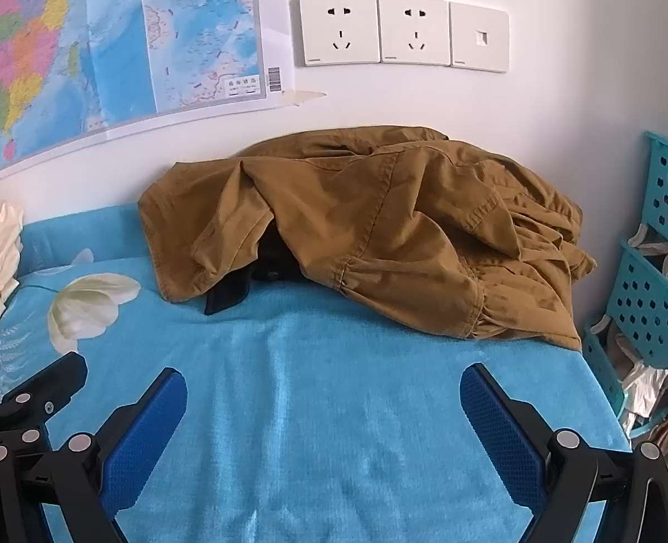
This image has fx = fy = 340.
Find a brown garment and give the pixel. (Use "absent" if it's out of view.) (376, 228)
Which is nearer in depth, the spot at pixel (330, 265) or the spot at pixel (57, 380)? The spot at pixel (57, 380)
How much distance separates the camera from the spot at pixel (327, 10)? Roughly 0.299 m
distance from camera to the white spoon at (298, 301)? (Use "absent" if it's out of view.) absent
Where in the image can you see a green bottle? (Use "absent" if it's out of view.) absent
